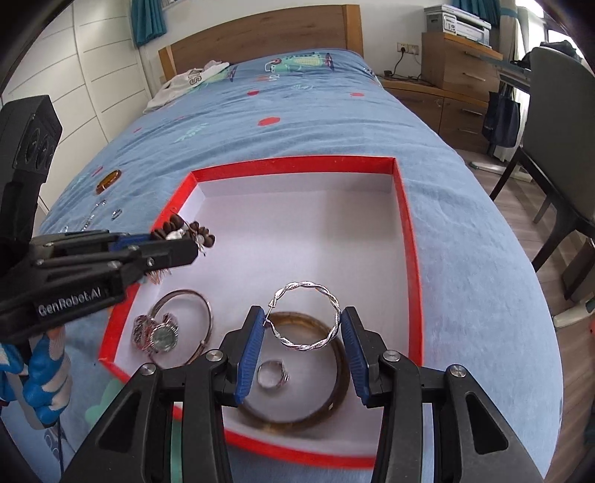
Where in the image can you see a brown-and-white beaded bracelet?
(186, 230)

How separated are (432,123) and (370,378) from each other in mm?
1636

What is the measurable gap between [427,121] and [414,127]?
1.192 m

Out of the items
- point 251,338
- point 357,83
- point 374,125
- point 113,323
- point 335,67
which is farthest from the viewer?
point 335,67

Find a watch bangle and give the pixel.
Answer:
(164, 334)

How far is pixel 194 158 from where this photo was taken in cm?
32.1

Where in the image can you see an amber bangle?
(108, 181)

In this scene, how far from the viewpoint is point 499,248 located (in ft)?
0.507

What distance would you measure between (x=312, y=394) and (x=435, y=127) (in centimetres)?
165.2

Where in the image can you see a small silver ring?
[116,212]

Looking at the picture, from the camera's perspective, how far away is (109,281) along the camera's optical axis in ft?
0.242

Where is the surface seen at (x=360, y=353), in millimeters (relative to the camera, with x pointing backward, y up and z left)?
(-78, -37, -22)

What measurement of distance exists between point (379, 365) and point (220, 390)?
0.055 metres

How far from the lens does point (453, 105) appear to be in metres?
1.008

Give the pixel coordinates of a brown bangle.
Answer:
[297, 412]

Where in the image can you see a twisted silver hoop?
(308, 315)

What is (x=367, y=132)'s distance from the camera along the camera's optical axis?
30.0 cm

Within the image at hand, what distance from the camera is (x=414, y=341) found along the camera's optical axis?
0.096 meters

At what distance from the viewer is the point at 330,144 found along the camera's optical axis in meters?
0.278

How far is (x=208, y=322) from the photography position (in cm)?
15.0

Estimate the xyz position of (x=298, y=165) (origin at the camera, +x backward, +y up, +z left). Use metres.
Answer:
(-0.191, 0.077, 0.004)

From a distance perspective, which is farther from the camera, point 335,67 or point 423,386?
point 335,67

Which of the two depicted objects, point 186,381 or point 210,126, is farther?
point 210,126
